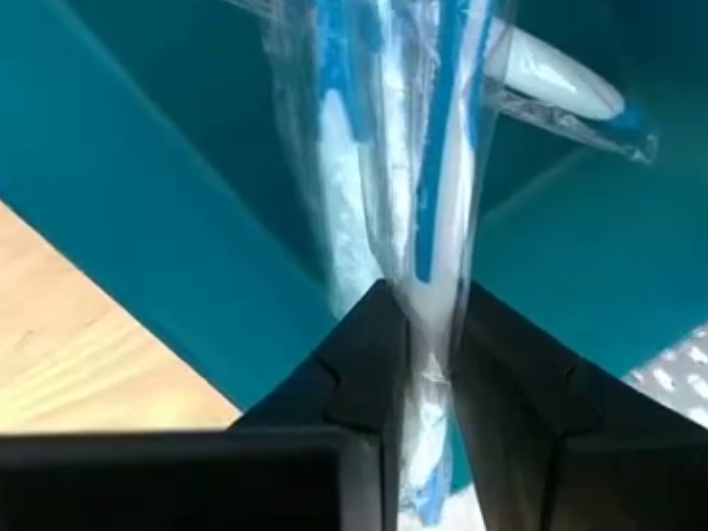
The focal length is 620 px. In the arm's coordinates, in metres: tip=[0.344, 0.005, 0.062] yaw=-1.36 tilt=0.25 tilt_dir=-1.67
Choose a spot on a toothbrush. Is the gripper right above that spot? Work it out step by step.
Toothbrush: at (542, 71)
Going straight down, the gripper lands at: (346, 168)
Gap right in the picture ≈ 0.048 m
Gap up in the picture ≈ 0.027 m
Picture right, in the arm's axes = (cos(yaw), sin(yaw)) = (cos(-1.36), sin(-1.36)) = (0.209, -0.978)
Picture up, in the arm's axes = (-sin(yaw), cos(yaw)) = (0.978, 0.209)
Move = gap right × picture right + gap up × picture up = 0.048 × (0.209, -0.978) + 0.027 × (0.978, 0.209) = (0.036, -0.041) m
Goal = tip + move = (0.344, 0.005) + (0.036, -0.041) = (0.380, -0.036) m
Distance to move = √(0.036² + (-0.041)²) = 0.055 m
Lined up (within 0.02 m)? 0.055 ≥ 0.02, so no
